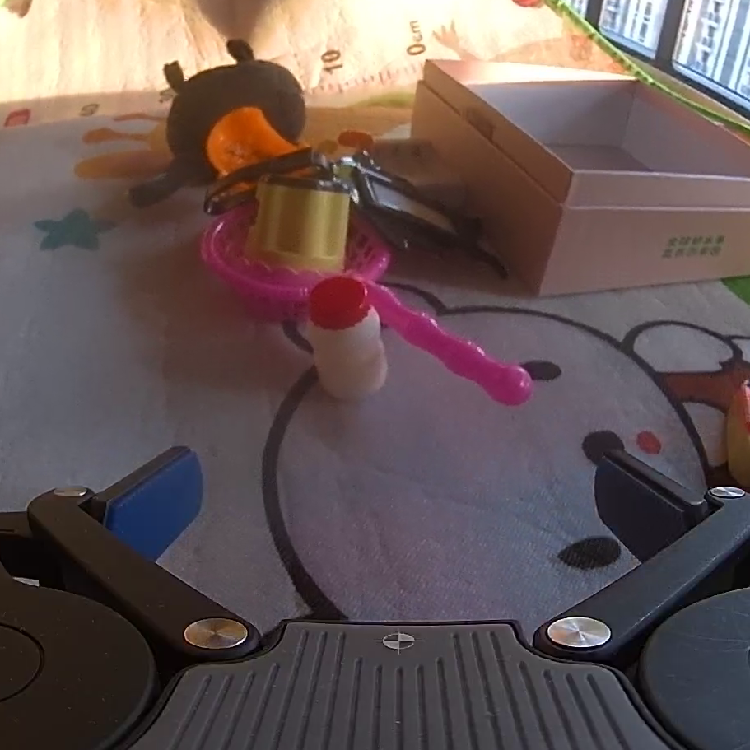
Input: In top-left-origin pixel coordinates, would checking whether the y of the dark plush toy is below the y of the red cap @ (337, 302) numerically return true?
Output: yes
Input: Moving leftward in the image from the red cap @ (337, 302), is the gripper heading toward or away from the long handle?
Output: away from
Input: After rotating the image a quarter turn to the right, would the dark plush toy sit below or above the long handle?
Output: above
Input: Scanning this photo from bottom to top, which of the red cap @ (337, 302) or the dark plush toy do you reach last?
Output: the dark plush toy
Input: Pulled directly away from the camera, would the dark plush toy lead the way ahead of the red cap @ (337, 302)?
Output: yes
